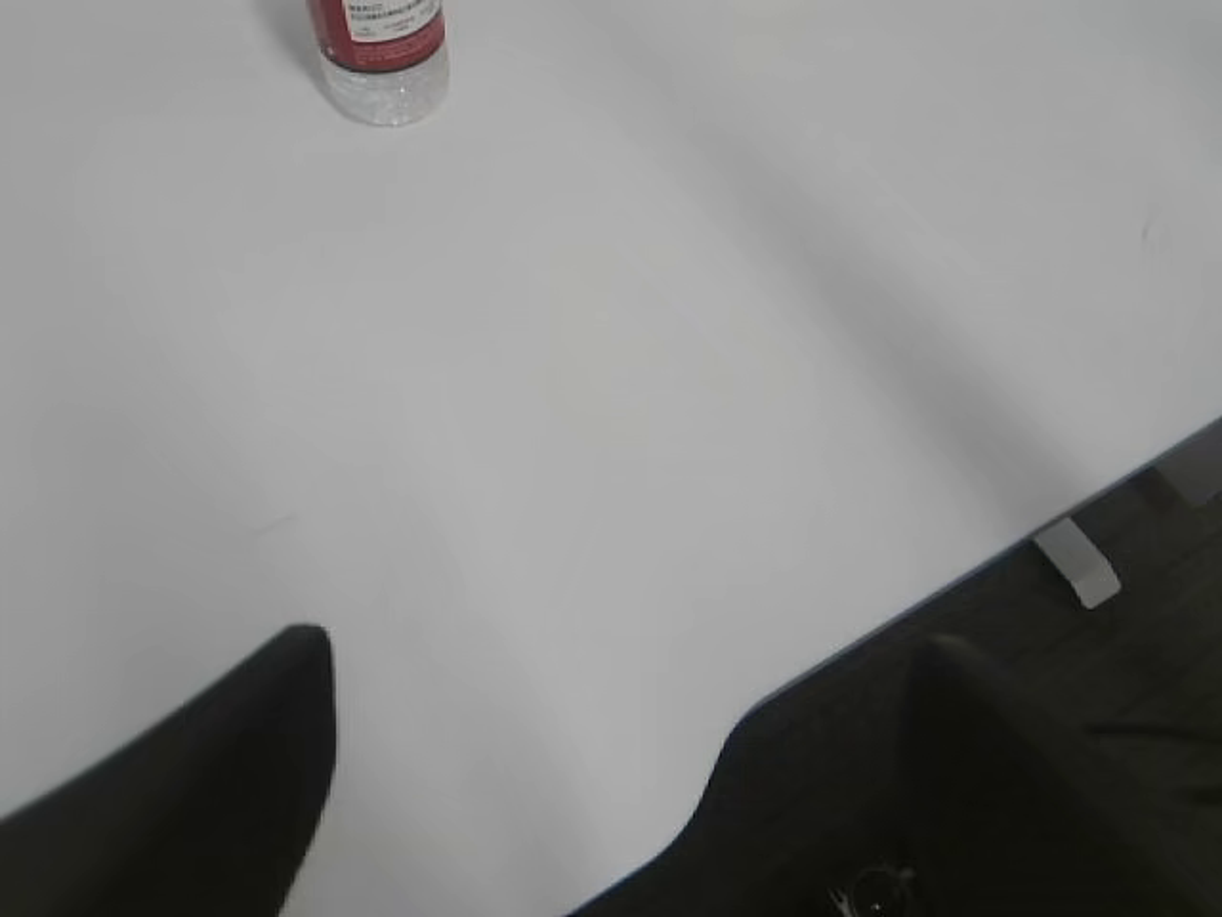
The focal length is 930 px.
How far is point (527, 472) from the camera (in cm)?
38.6
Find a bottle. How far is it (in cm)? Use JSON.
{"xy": [384, 46], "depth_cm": 46.3}
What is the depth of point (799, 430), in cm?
40.0
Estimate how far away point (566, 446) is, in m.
0.39
